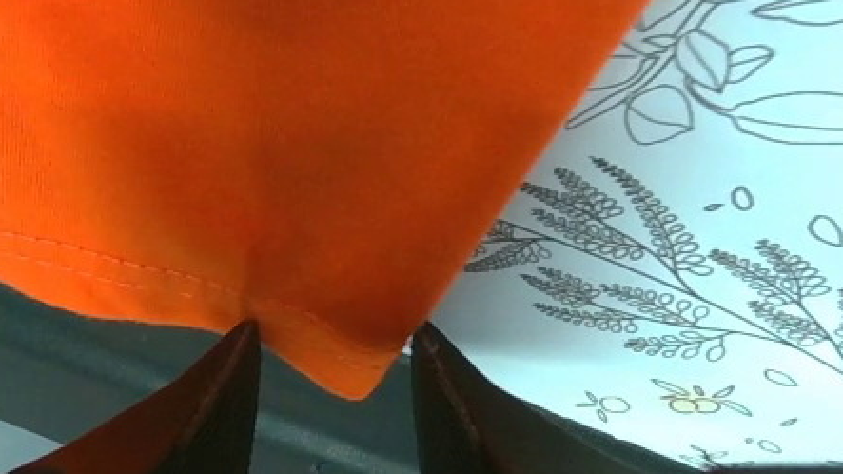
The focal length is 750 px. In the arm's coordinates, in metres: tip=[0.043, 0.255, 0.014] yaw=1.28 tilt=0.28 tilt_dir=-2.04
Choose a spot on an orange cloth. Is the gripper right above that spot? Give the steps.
Orange cloth: pixel (212, 52)
Going straight down, the gripper lands at: (334, 338)
Error right in the picture ≈ -0.015 m
Error up in the picture ≈ 0.067 m
Picture right, in the arm's axes = (cos(yaw), sin(yaw)) = (cos(1.28), sin(1.28)) = (0.287, 0.958)
Picture up, in the arm's axes = (-sin(yaw), cos(yaw)) = (-0.958, 0.287)
Move = error right * picture right + error up * picture up = -0.015 * (0.287, 0.958) + 0.067 * (-0.958, 0.287) = (-0.068, 0.005) m
Target = tip + move = (0.043, 0.255) + (-0.068, 0.005) = (-0.025, 0.260) m
Distance to move = sqrt((-0.068)^2 + 0.005^2) = 0.068 m
Lined up (within 0.02 m)? 0.068 >= 0.02, so no
